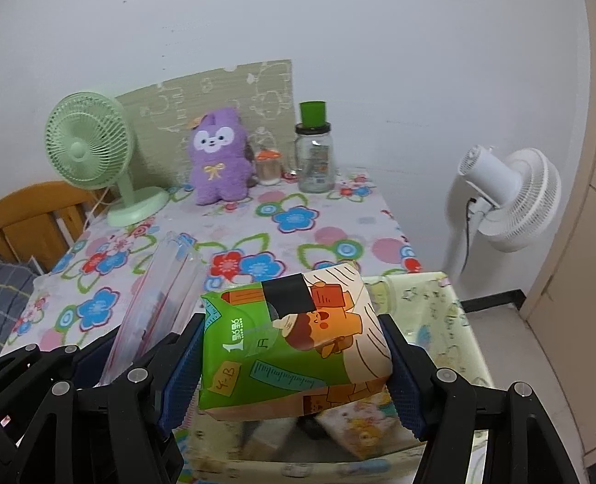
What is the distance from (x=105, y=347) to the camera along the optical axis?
10.6cm

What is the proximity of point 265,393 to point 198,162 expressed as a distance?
1.842ft

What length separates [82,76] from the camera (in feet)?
1.595

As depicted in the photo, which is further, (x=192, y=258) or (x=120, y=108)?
(x=120, y=108)

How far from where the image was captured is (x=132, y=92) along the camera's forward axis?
0.546 meters

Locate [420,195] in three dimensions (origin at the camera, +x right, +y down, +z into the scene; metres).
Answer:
(0.351, -0.134, 0.748)

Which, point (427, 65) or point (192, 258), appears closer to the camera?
point (192, 258)

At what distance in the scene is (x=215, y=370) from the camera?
0.088 metres

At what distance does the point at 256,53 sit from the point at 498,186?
0.632 meters

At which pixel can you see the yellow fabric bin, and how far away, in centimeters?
(455,336), 18.6 centimeters

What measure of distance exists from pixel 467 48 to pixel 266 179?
63.3cm

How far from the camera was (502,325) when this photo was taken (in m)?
1.033

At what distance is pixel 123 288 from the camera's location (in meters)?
0.385

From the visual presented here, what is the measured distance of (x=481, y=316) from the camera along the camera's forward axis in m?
1.104

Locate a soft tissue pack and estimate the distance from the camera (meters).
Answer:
[294, 345], 0.091 meters

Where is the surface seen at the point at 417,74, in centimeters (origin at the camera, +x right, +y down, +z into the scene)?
(29.3, -40.9, 55.6)

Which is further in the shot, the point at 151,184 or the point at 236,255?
the point at 151,184

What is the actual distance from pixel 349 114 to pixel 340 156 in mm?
111

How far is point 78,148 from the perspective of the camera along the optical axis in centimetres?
39.4
